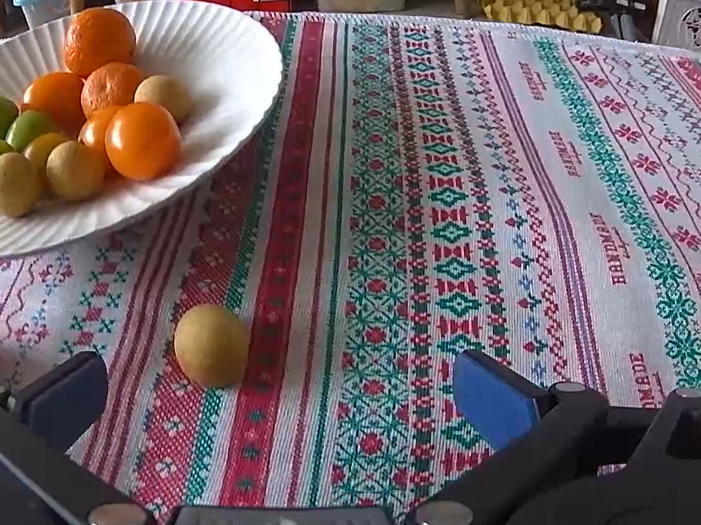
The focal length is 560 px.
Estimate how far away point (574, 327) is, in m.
0.180
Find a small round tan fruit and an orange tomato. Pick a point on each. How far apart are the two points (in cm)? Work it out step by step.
Small round tan fruit: pixel (211, 341), depth ≈ 17.2 cm
Orange tomato: pixel (141, 133), depth ≈ 20.5 cm
Difference in the image plane ≈ 7.8 cm
Depth difference = 20.5 − 17.2 = 3.3 cm
Total distance = √(difference in the image plane² + depth difference²) = √(7.8² + 3.3²) = 8.5 cm
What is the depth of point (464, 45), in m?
0.327
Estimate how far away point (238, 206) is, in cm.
23.9
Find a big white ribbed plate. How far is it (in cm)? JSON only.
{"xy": [224, 56], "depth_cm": 27.0}
